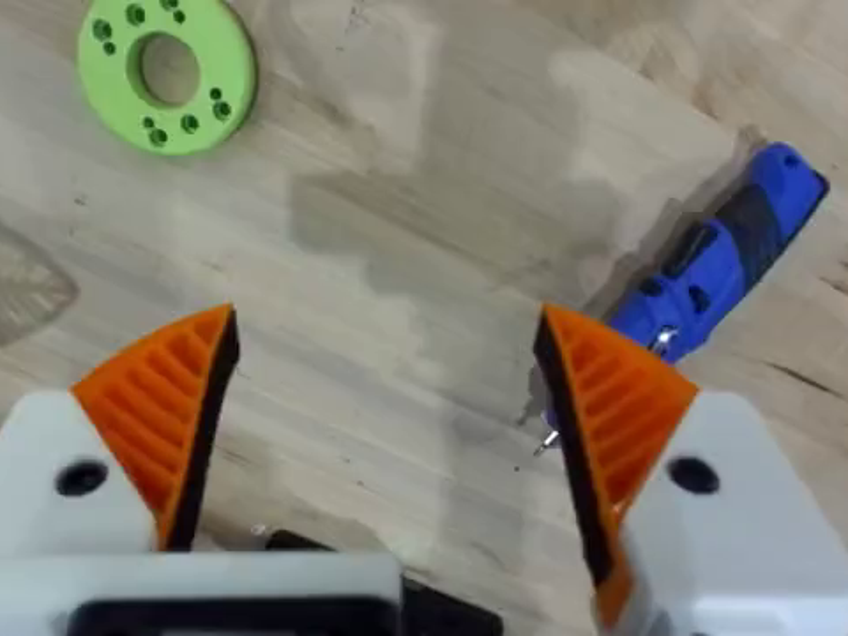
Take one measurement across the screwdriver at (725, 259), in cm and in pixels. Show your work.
True size ~ 4.9 cm
Endpoints: (689, 225), (753, 285)
Size in the image = sqrt((753 - 689)**2 + (285 - 225)**2) = 88 px
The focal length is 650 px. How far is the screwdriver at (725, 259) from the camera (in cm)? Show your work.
Distance from the camera = focal length * true size / size in the image = 650 * 4.9 / 88 = 36.2 cm
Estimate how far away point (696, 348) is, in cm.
38.4
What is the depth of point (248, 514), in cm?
47.9
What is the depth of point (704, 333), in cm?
37.3
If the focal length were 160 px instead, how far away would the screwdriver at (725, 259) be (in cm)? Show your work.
Distance from the camera = focal length * true size / size in the image = 160 * 4.9 / 88 = 8.9 cm
